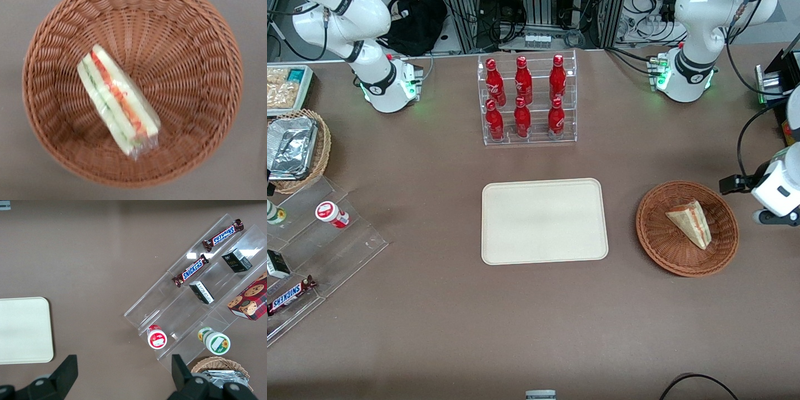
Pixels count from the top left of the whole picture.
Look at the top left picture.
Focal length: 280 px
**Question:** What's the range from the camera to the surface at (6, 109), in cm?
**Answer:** Approximately 42.5 cm.

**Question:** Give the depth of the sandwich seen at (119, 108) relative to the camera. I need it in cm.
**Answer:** Approximately 33.1 cm.

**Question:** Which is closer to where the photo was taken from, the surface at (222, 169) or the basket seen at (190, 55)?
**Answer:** The basket seen at (190, 55).

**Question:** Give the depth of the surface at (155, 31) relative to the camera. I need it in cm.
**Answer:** Approximately 39.4 cm.

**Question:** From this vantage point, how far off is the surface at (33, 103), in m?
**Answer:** Approximately 0.368 m.

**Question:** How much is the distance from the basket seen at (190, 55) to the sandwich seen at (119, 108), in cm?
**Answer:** Approximately 14.4 cm.

